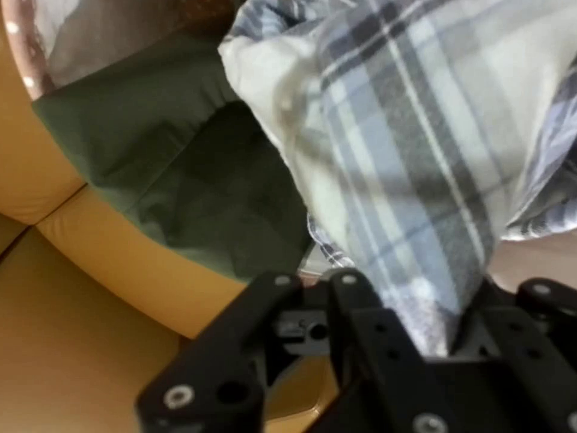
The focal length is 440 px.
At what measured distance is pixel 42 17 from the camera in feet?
0.757

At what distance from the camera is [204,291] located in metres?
1.140

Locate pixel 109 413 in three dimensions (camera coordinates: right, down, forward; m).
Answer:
(-0.441, 0.488, 1.130)

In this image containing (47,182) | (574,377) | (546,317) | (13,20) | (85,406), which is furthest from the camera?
(85,406)

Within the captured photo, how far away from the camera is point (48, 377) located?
3.450 feet

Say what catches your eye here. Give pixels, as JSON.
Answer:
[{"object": "dark green cloth", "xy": [194, 174]}, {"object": "checked cloth", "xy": [410, 145]}]

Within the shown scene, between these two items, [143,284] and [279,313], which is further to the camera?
[143,284]

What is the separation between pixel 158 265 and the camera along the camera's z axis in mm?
1094

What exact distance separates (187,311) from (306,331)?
116.2cm

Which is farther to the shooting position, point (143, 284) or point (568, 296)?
point (143, 284)

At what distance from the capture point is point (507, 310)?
0.101 meters

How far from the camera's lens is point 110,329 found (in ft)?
3.831

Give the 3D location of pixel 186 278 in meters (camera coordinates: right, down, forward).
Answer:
(-0.249, 0.152, 1.111)

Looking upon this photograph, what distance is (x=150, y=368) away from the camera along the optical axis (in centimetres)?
121.4

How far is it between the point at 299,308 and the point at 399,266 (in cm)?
3.2

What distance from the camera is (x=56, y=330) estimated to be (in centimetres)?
108.2

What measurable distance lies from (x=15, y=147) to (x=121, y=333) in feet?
1.737

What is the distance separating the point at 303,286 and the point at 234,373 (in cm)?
3.8
